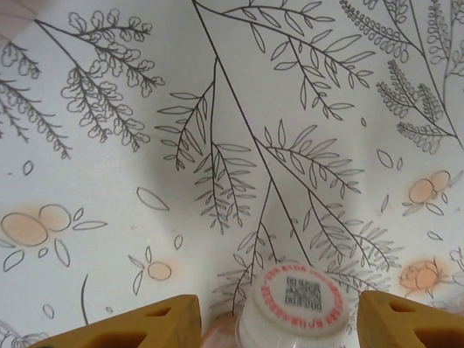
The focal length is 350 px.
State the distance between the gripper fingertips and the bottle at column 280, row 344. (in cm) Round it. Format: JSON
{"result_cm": 1}
